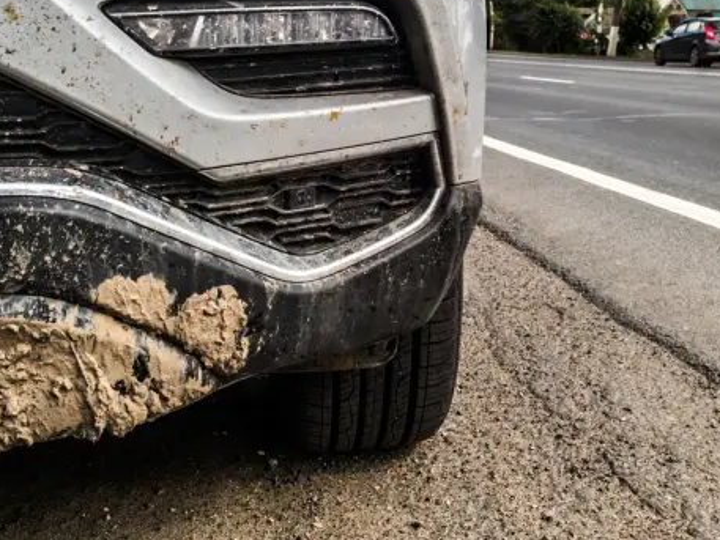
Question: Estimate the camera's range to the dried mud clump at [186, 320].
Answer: Maybe 143 cm.

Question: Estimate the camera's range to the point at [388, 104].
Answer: Maybe 153 cm.

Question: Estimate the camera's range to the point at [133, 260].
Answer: Maybe 139 cm.

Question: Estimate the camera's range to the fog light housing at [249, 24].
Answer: Maybe 147 cm.

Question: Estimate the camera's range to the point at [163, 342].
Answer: Maybe 143 cm.

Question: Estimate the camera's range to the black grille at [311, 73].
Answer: Maybe 152 cm.

